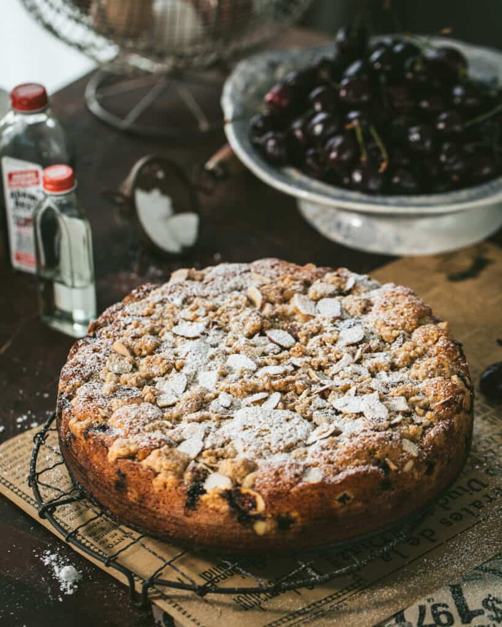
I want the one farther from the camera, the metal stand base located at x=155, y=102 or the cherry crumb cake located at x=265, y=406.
the metal stand base

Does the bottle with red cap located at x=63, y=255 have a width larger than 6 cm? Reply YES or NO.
NO

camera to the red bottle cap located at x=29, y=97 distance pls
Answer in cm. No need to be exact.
93 cm

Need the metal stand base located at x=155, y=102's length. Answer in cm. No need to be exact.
12 cm

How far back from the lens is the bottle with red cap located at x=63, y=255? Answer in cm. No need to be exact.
93 cm

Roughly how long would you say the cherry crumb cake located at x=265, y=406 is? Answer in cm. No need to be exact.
24 cm

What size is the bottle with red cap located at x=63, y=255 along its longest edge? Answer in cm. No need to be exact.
12 cm

